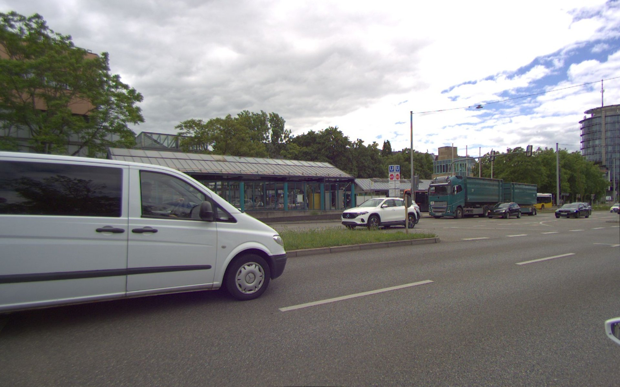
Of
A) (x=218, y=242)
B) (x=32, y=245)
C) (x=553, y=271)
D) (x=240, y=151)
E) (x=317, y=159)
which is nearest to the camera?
(x=32, y=245)

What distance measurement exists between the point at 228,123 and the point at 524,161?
65.5 m

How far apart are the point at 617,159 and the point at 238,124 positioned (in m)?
32.2

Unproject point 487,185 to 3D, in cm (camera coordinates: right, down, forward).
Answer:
(1790, -97, 3253)

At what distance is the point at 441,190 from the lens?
98.6ft

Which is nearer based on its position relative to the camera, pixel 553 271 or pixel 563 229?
pixel 553 271

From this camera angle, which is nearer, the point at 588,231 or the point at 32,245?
the point at 32,245

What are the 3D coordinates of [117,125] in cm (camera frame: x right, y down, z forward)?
(-1575, -546, 2564)

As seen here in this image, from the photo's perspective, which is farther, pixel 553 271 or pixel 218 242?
pixel 553 271

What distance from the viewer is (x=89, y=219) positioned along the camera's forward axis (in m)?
3.52

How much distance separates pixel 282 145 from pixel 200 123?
41334 mm

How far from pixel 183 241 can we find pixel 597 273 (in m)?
7.68

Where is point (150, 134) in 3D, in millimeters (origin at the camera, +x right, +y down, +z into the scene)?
(-16608, -6052, 32707)

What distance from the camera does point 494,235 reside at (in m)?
12.0

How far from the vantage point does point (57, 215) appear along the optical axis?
3398 millimetres

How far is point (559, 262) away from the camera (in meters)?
7.33

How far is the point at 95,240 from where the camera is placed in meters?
3.52

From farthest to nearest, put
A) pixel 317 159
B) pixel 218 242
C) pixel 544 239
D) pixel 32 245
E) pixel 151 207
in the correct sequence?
pixel 317 159, pixel 544 239, pixel 218 242, pixel 151 207, pixel 32 245

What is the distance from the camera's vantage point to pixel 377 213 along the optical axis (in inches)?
612

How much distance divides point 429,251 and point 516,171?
75.1 meters

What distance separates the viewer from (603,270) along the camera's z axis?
666 cm

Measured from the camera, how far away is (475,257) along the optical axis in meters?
7.65

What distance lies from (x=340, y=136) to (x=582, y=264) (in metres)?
58.4
